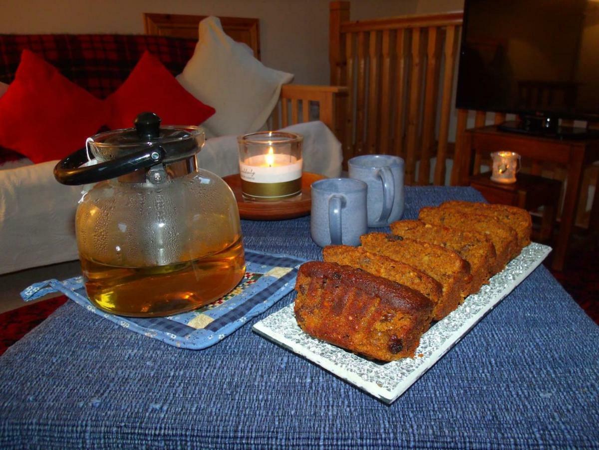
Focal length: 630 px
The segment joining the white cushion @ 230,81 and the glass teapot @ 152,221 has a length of 53.0 in.
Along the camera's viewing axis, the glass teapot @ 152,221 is 23.1 in out.
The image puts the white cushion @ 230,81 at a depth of 73.4 in.
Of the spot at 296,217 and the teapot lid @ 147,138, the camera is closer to the teapot lid @ 147,138.
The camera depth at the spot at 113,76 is 71.7 in.
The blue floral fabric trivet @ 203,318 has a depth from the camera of 23.5 in.
